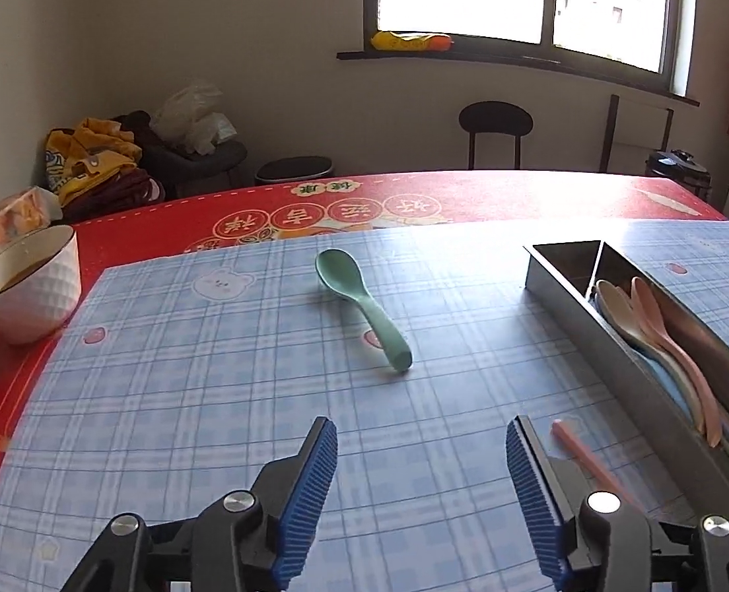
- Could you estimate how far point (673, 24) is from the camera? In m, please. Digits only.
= 1.120
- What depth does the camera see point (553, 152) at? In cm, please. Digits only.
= 134.6
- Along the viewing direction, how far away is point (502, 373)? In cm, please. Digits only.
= 25.9
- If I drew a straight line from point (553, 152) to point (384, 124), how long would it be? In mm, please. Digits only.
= 649
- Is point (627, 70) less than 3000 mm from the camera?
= yes
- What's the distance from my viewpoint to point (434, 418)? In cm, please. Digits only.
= 23.2
